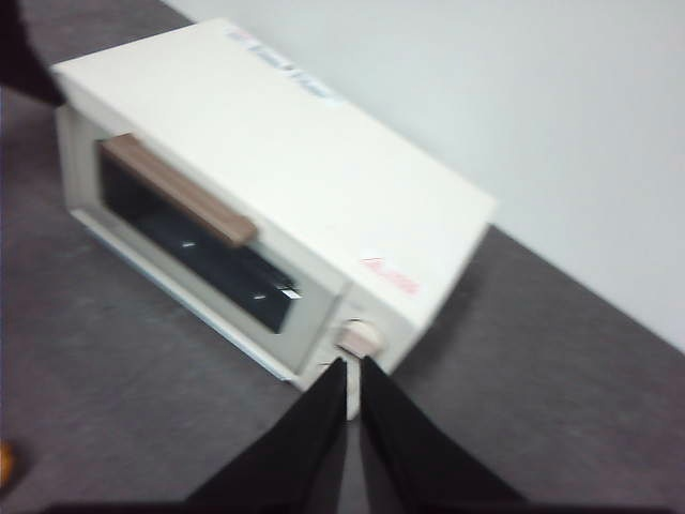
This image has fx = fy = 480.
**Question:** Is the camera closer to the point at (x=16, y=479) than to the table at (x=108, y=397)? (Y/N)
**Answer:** Y.

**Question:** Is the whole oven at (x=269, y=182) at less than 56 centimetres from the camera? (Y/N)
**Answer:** Y.

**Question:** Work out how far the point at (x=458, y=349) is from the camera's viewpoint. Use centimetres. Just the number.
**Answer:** 62.0

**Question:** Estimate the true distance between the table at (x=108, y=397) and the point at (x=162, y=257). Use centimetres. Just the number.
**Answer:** 13.7

